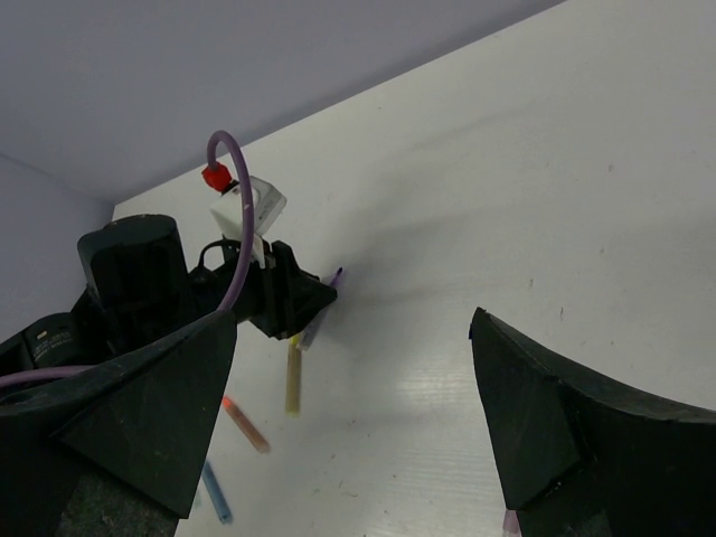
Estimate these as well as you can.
the grey-purple pen at (309, 335) forward separation from the gripper tips along the tool axis (centimeters) = 19
side offset from the gripper to the grey-purple pen at (309, 335) (centimeters; use signs: + is right) = -6
